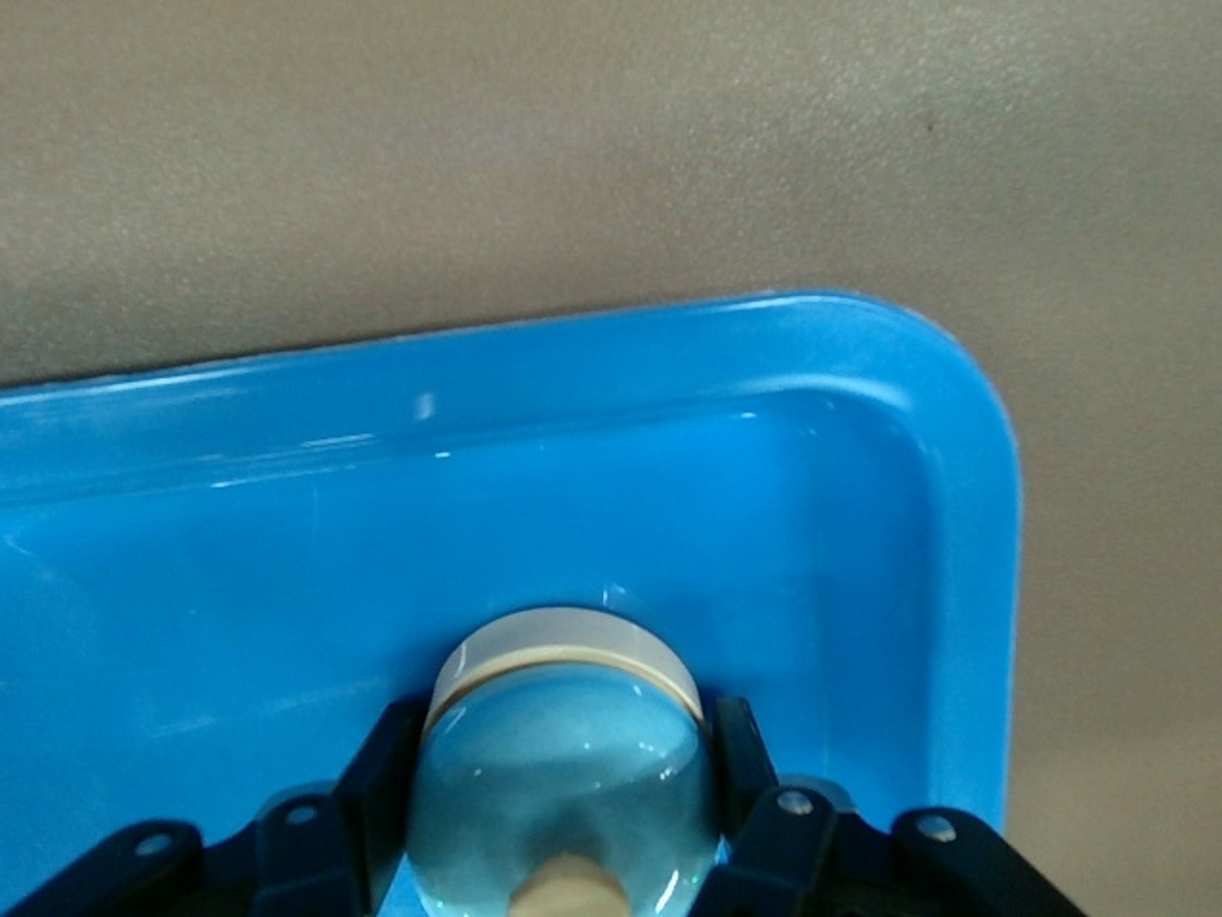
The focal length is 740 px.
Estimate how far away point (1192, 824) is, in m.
0.180
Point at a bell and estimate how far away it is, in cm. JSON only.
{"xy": [558, 755], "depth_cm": 12.4}
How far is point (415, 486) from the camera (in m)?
0.140
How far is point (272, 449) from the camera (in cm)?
10.8
